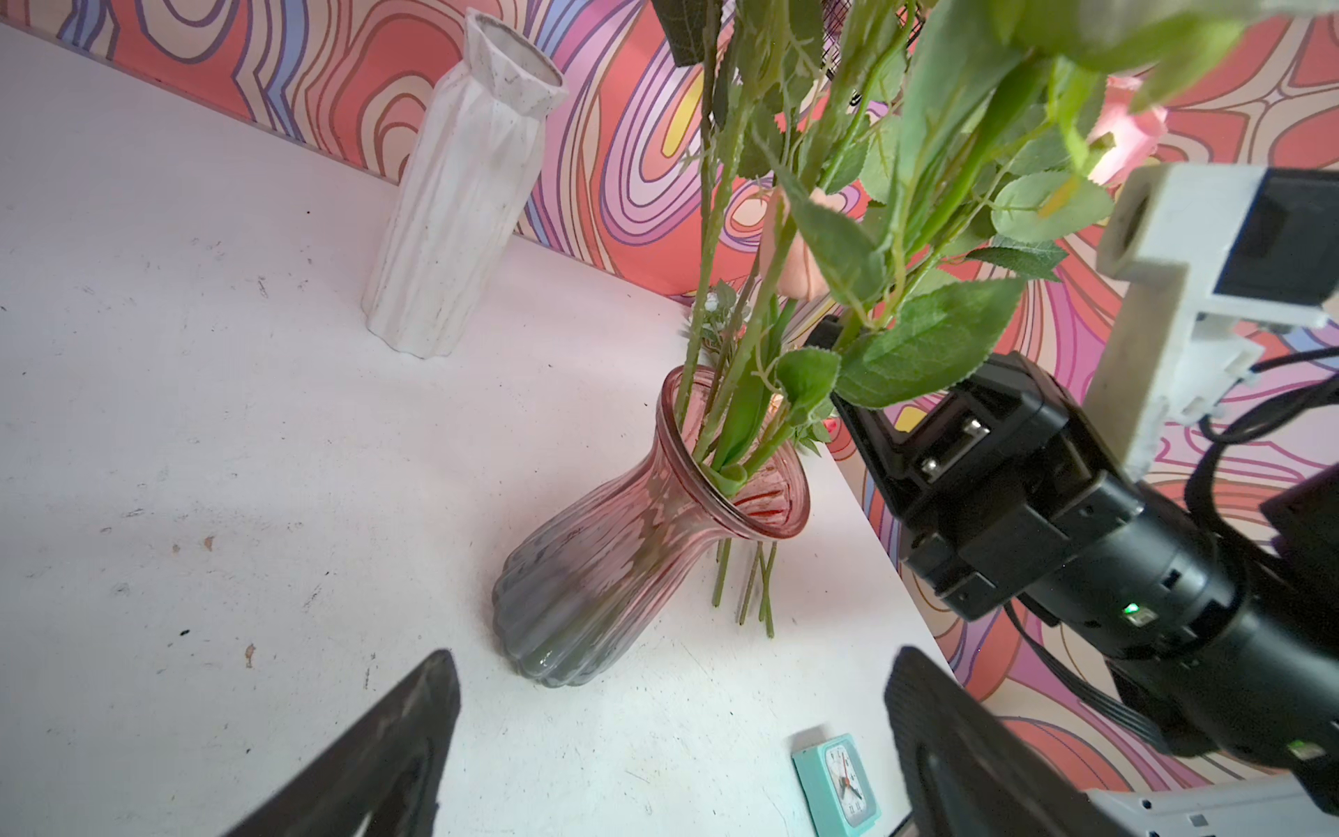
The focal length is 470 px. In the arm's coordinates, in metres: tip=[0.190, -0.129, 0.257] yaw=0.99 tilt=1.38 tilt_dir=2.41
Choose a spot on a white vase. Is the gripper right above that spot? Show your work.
White vase: at (476, 158)
Spot straight below the gripper: below the image
Error right in the image ≈ -0.111 m
Error up in the image ≈ 0.303 m
Image right, in the arm's axes = (cos(yaw), sin(yaw)) = (cos(0.99), sin(0.99)) = (0.549, 0.836)
Image up, in the arm's axes = (-sin(yaw), cos(yaw)) = (-0.836, 0.549)
Move = error right · image right + error up · image up = -0.111 · (0.549, 0.836) + 0.303 · (-0.836, 0.549) = (-0.314, 0.074) m
New position = tip + move = (0.190, -0.129) + (-0.314, 0.074) = (-0.124, -0.055) m
Length of the move = √((-0.314)² + 0.074²) = 0.323 m
Lined up (within 0.02 m)? 0.323 ≥ 0.02, so no
